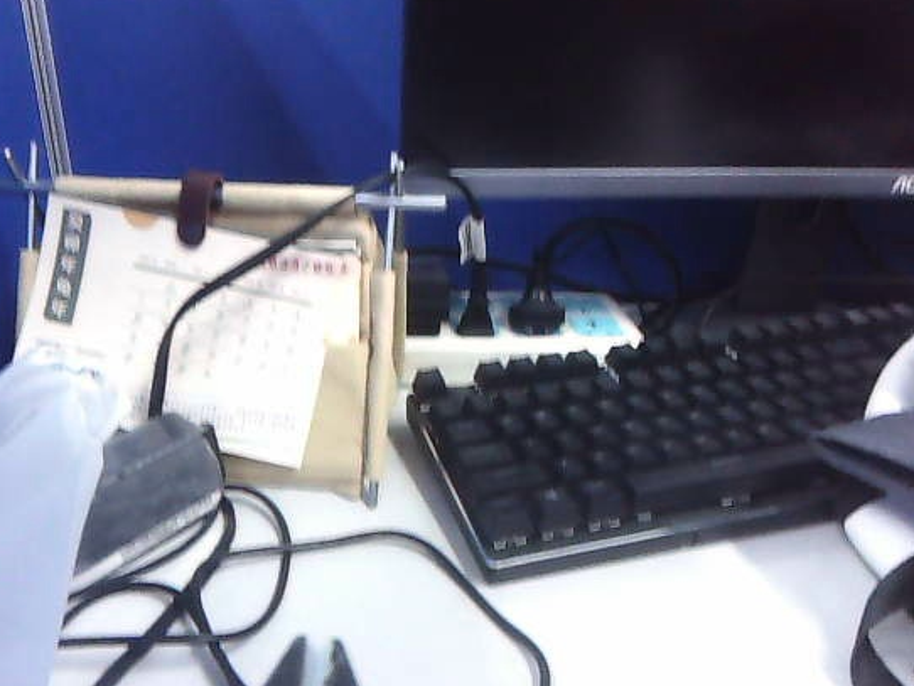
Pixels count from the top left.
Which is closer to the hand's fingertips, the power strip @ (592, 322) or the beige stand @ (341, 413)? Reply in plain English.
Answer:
Of the power strip @ (592, 322) and the beige stand @ (341, 413), the one closer to the gripper's fingertips is the beige stand.
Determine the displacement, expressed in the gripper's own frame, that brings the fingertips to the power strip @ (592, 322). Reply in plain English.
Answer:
Using the gripper's own axes, the move from the fingertips to the power strip @ (592, 322) is 13.8 cm to the right, 15.6 cm down and 38.6 cm forward.
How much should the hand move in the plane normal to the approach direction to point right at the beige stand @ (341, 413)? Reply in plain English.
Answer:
In gripper coordinates, pointing the fingers straight at the beige stand @ (341, 413) calls for a shift of 1.8 cm to the left and 13.4 cm down.
